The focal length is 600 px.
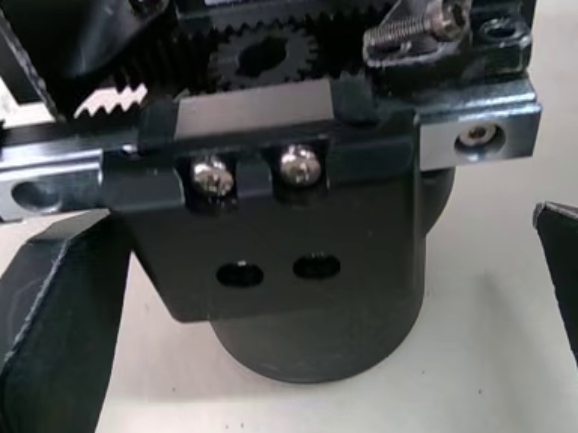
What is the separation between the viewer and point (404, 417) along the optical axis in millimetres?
108

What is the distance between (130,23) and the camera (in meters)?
0.09

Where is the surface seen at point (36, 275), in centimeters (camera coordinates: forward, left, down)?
(7.4, 3.2, 0.7)

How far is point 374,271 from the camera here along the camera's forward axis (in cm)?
8.5

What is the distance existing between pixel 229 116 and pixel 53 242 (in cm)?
3.0

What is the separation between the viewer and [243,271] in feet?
0.28

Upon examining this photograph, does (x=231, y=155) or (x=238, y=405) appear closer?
(x=231, y=155)

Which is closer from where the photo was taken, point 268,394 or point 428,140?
point 428,140

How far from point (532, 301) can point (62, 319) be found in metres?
0.09

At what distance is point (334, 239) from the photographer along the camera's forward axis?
0.08 m

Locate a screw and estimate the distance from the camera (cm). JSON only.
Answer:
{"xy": [420, 29], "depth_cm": 7.2}

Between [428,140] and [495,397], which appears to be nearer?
[428,140]

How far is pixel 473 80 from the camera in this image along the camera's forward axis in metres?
0.07

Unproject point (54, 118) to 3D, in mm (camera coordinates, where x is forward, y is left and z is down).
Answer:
(82, 33, -14)

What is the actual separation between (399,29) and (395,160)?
0.02 m

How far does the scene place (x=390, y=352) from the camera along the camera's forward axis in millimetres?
115

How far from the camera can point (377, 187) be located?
72mm
